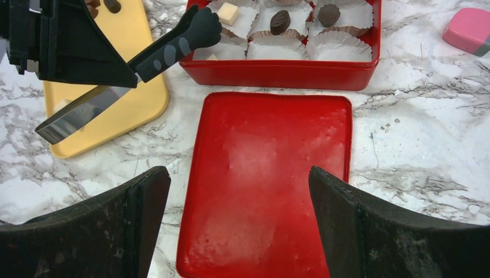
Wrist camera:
Poking the pink eraser seen at (x=467, y=32) so it drifts away from the red lid seen at (x=269, y=135): right or left side, as the camera sees it?
Left
To centre the pink eraser seen at (x=467, y=32) in view, should the wrist camera pan right or left?
Right
